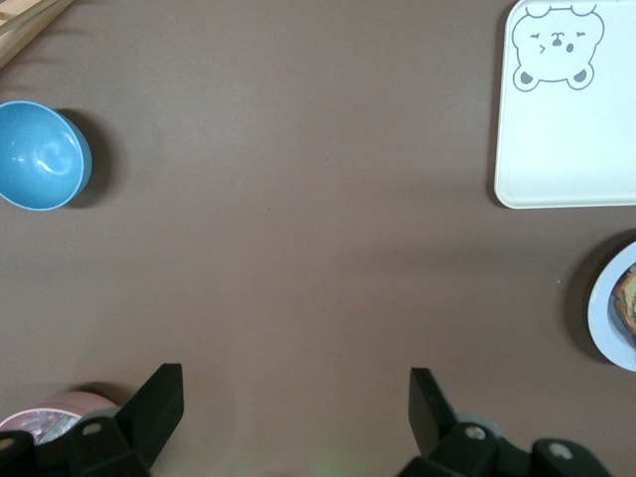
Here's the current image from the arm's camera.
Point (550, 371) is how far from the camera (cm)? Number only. 60
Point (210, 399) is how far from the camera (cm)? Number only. 62
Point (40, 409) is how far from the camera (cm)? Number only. 53
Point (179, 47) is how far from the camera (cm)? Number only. 50
